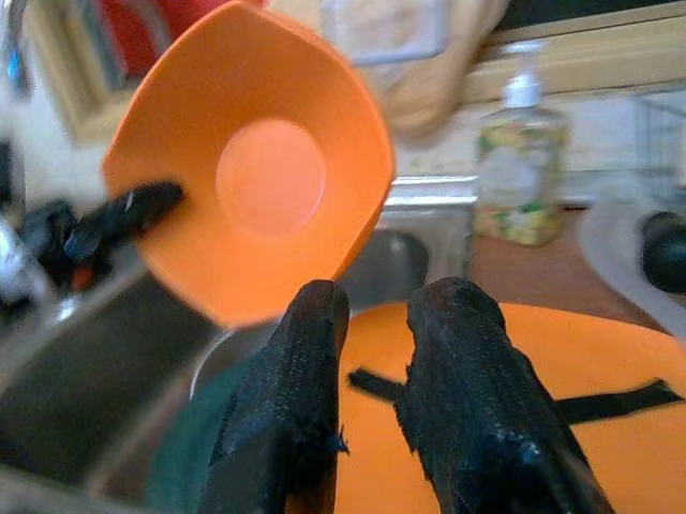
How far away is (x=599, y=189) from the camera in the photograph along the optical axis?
0.468m

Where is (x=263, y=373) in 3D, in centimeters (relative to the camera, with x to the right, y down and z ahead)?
(-1.2, 1.9, 6.7)

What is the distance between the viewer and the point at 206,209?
34.2cm

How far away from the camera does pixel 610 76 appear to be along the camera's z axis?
459 millimetres

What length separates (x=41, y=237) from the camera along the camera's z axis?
276 millimetres

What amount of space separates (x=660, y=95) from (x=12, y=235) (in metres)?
0.590

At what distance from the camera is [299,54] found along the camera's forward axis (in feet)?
0.897

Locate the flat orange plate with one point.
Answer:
[600,363]

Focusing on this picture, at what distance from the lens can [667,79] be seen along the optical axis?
444mm

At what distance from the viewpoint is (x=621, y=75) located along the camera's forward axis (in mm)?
456

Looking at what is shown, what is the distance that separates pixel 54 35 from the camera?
0.691 metres

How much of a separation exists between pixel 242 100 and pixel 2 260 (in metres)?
0.190

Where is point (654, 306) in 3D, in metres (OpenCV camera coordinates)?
(0.211, 0.037, 0.288)

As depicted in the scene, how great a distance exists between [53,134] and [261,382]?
0.901 meters

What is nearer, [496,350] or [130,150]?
[496,350]

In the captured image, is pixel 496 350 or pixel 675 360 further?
pixel 675 360

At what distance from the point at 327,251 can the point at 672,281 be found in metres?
0.233

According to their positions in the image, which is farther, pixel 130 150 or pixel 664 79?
pixel 664 79
